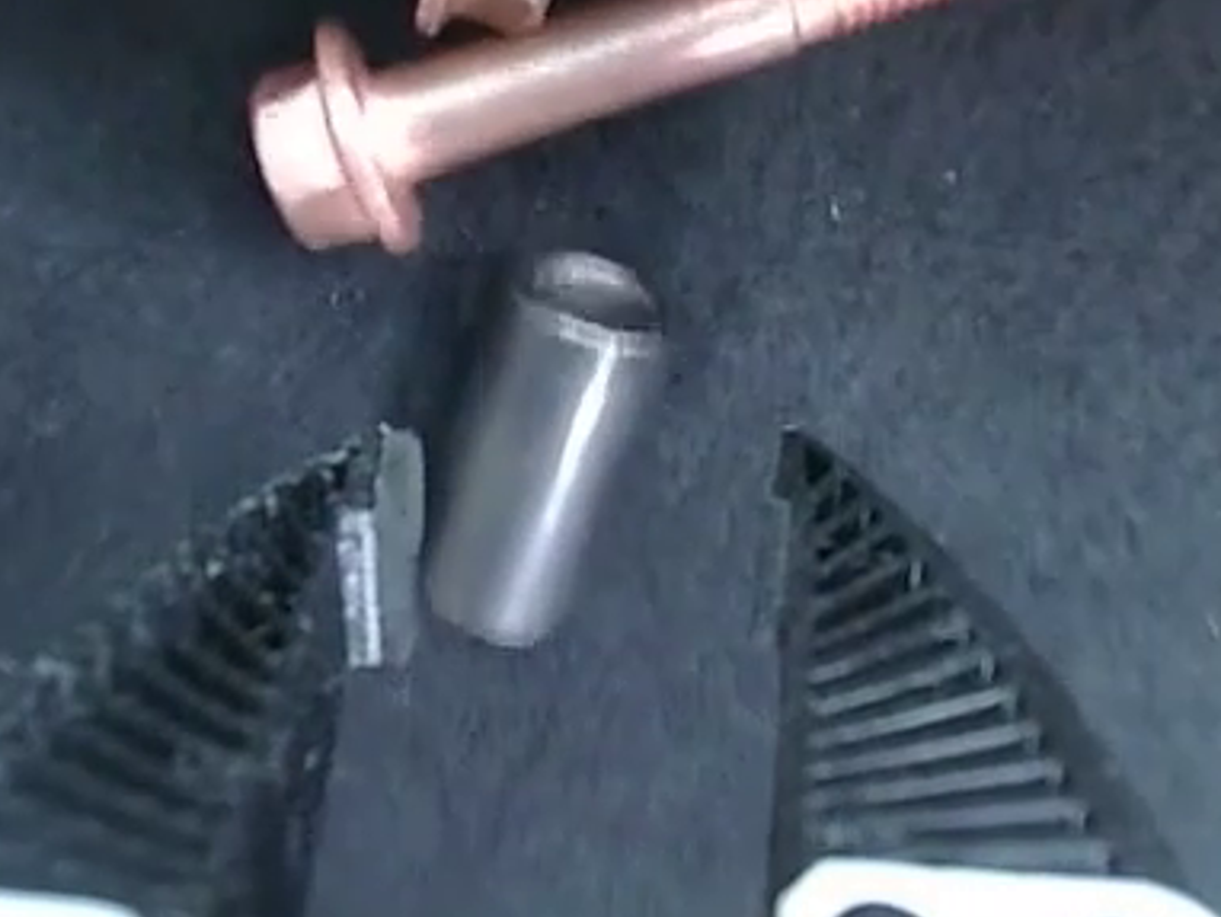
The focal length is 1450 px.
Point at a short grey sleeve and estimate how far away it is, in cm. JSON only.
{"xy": [544, 445], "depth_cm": 14.4}
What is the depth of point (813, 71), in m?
0.136
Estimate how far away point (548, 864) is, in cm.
17.1
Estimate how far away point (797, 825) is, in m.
0.087
